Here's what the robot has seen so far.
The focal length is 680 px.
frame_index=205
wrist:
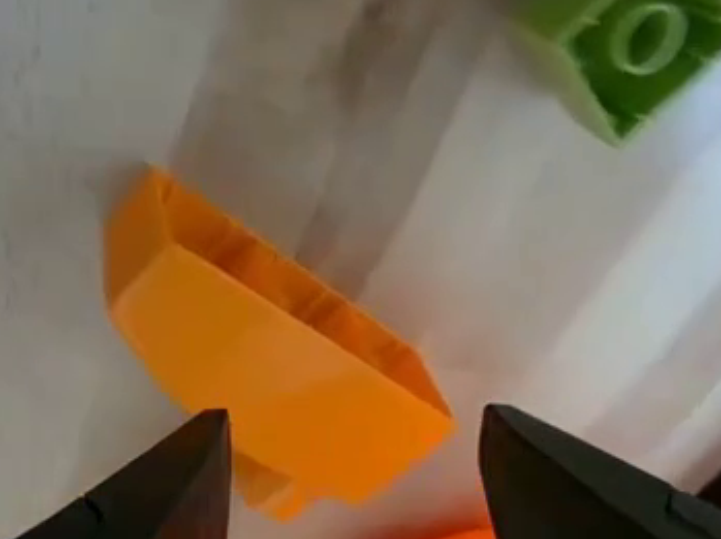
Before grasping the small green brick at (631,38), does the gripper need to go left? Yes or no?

No.

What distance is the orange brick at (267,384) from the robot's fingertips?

43mm.

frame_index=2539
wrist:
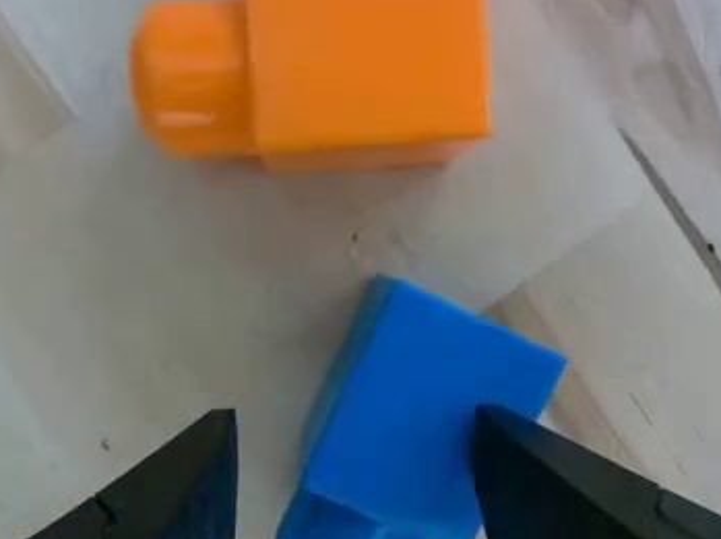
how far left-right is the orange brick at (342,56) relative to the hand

Left: 5mm.

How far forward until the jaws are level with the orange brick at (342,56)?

16mm.

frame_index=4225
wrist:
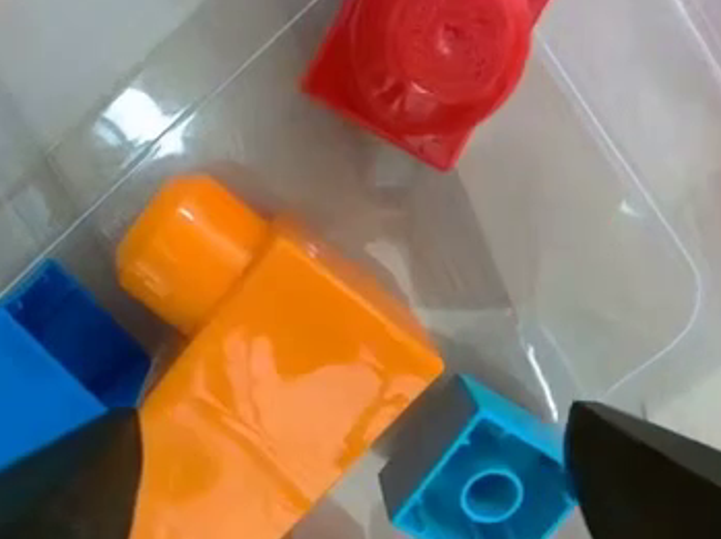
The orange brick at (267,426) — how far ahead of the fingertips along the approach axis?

12mm.

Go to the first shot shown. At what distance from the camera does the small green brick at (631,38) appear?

131mm.

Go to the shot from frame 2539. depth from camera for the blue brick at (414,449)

110mm.

